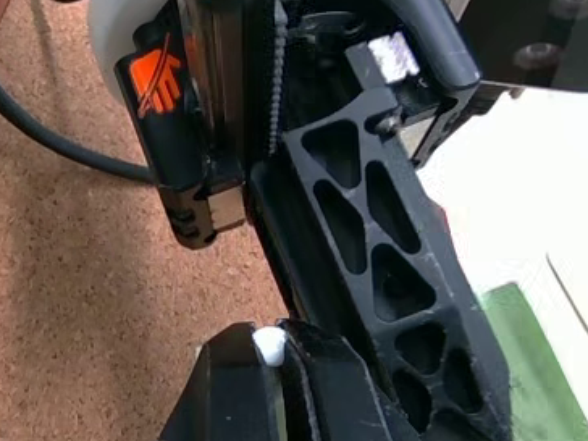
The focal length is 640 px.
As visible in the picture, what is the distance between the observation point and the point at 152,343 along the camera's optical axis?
0.19 metres

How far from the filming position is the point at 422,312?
0.318 feet

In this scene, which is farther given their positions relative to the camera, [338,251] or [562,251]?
[562,251]

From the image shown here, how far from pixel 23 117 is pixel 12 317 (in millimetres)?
68

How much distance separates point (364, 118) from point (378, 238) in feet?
0.07

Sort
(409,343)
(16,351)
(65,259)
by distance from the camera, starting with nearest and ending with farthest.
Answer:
(409,343)
(16,351)
(65,259)

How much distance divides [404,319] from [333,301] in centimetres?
1.1

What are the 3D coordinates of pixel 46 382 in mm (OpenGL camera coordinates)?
(-63, -41, -152)

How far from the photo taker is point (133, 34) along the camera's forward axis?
0.12m

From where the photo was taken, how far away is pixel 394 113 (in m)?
0.11

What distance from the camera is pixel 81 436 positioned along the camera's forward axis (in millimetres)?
152

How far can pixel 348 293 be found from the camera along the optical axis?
0.321ft

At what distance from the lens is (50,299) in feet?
0.55

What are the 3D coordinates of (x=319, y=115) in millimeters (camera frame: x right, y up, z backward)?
(4, 18, -114)

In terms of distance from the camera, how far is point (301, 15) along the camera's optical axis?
111 millimetres

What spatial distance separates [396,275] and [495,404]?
0.078 ft

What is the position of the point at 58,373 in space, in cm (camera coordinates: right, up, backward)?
(-6.1, -4.0, -15.6)

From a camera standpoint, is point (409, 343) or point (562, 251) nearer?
point (409, 343)

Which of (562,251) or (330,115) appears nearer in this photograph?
(330,115)

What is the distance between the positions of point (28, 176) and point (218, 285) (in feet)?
0.24

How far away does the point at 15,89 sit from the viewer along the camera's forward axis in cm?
20.1

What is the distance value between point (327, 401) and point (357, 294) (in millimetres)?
28

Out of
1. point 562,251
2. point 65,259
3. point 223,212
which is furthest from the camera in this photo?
point 562,251
